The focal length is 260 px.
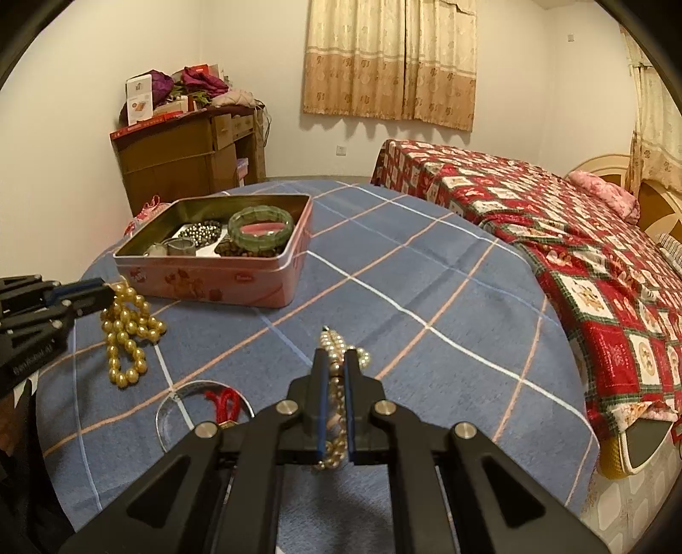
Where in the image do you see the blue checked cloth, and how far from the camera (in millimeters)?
(426,298), 230 millimeters

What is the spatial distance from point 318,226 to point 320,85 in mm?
2038

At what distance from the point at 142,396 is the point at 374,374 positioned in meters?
0.171

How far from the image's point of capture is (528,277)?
24.2 cm

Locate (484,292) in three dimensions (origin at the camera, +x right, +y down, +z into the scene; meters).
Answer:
(0.154, 0.002, 0.233)

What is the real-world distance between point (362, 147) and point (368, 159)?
126mm

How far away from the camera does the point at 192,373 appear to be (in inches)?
6.50

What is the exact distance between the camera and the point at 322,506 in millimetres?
101

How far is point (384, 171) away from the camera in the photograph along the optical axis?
1.351 m

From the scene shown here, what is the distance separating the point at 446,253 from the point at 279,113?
7.237ft

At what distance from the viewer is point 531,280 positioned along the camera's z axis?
237 mm

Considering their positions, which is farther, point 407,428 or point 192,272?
point 192,272

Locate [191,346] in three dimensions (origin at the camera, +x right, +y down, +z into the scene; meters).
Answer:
(-0.113, 0.045, 0.183)

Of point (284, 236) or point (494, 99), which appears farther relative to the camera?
point (494, 99)

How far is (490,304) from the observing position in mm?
218

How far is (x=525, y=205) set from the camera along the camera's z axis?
0.462 metres

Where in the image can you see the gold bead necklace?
[126, 333]

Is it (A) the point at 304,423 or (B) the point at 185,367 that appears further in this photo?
(B) the point at 185,367

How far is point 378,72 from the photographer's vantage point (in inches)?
60.81
